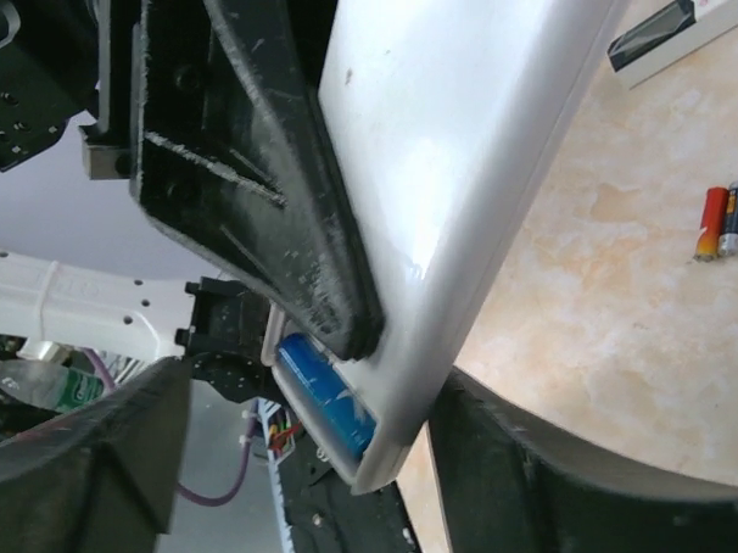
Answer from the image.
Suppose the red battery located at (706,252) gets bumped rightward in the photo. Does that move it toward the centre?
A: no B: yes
A: no
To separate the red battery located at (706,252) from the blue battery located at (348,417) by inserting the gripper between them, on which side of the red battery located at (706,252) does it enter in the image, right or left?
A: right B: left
B: left
